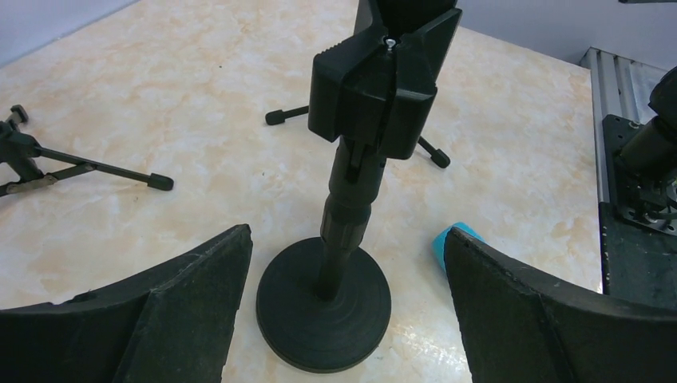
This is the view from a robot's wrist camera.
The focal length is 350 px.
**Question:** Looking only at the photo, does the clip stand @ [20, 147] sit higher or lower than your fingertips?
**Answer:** Higher

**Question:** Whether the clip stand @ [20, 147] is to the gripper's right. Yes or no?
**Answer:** No

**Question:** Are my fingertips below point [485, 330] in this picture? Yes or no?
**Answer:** No

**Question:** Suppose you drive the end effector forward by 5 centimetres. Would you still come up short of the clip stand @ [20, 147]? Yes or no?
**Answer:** Yes

